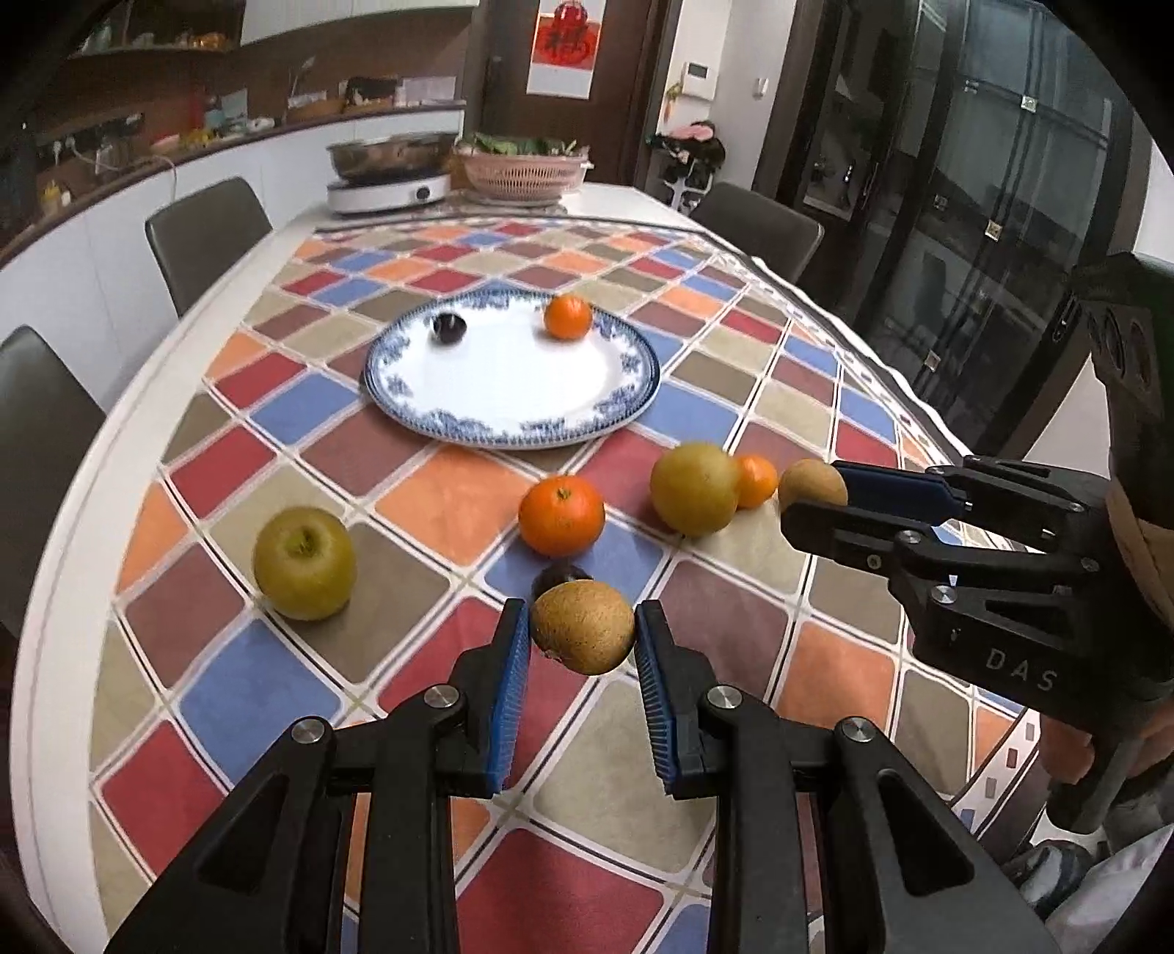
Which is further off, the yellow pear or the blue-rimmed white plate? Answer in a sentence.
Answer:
Out of the yellow pear and the blue-rimmed white plate, the one further from the camera is the blue-rimmed white plate.
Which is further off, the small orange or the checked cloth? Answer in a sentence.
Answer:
Out of the small orange and the checked cloth, the one further from the camera is the small orange.
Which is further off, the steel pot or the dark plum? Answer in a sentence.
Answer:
Out of the steel pot and the dark plum, the one further from the camera is the steel pot.
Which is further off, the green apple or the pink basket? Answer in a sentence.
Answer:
Out of the green apple and the pink basket, the one further from the camera is the pink basket.
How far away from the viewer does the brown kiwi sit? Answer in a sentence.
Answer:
The brown kiwi is at a depth of 10.6 centimeters.
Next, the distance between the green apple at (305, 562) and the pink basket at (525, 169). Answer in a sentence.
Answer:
The Euclidean distance from the green apple to the pink basket measures 75.7 centimeters.
